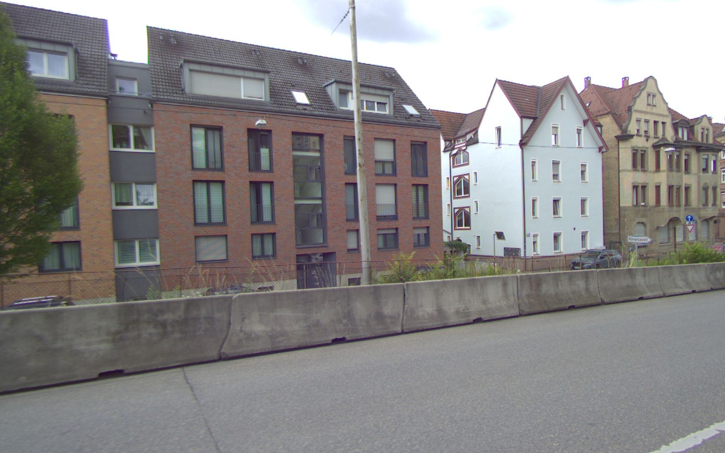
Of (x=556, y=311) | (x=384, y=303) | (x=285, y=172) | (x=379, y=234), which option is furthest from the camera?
(x=379, y=234)

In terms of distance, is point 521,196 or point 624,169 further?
point 624,169

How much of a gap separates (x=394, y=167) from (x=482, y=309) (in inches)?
779

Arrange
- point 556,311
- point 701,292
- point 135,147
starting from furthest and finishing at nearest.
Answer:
1. point 135,147
2. point 701,292
3. point 556,311

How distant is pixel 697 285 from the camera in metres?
12.8

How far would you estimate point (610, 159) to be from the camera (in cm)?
3943

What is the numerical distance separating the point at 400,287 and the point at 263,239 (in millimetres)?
17244

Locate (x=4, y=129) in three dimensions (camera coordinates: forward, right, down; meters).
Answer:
(7.23, -6.21, -1.61)

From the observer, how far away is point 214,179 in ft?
72.5

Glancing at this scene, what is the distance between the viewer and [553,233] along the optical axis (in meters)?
35.0

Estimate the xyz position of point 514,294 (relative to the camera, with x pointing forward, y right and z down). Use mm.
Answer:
(8773, 3242, 1391)

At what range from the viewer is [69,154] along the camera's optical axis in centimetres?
869

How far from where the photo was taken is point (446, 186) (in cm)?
3989

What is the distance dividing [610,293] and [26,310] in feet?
65.6

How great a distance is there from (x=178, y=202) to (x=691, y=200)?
50.2 m

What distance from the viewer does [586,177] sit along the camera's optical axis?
118 ft

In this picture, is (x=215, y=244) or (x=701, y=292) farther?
(x=215, y=244)

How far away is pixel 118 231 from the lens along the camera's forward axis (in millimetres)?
20286

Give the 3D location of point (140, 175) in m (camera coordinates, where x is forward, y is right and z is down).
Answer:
(20.82, -11.12, -2.48)

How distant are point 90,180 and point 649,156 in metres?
46.2

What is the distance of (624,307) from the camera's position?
8893 millimetres

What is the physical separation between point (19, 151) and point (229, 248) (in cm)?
1389

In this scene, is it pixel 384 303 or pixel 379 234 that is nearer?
pixel 384 303
